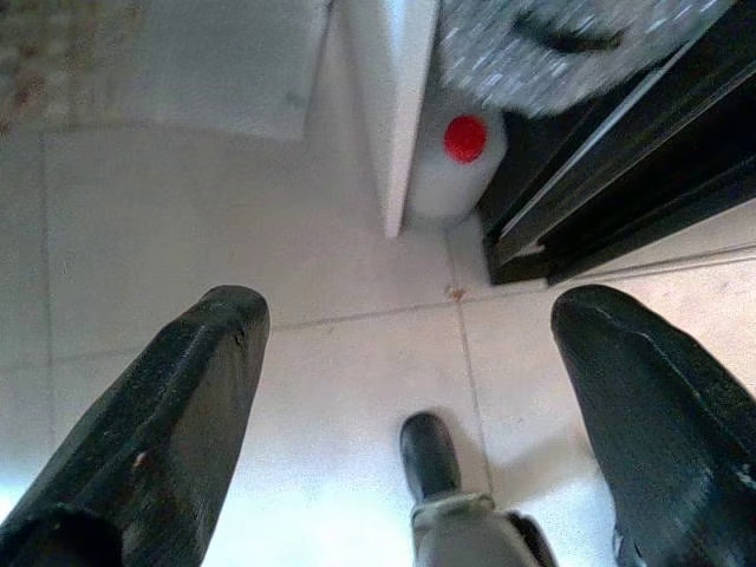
Q: For my lab report, what is the width of the red cap?
A: approximately 0.041 m
Q: Can you tell how far the red cap is from the camera?
A: approximately 0.471 m
